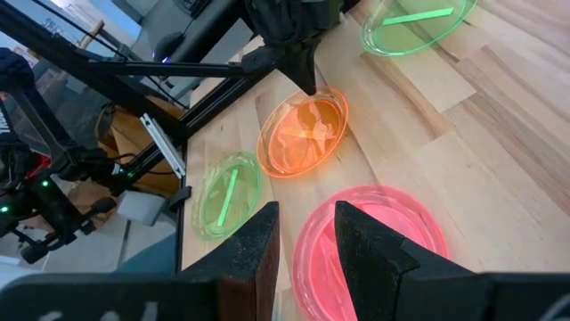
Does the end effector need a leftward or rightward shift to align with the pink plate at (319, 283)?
right

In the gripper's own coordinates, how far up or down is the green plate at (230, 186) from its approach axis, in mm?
down by 150 millimetres

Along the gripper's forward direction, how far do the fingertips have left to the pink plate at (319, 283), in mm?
roughly 143 millimetres

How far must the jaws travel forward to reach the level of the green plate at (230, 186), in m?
roughly 0.341 metres

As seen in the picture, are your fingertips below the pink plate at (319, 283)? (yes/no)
no

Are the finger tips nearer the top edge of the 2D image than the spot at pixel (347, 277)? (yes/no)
yes

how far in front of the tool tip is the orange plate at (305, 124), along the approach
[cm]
roughly 33.6 centimetres

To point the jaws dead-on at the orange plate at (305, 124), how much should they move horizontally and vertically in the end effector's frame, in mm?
right by 24 millimetres and down by 43 millimetres

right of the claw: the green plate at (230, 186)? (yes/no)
no

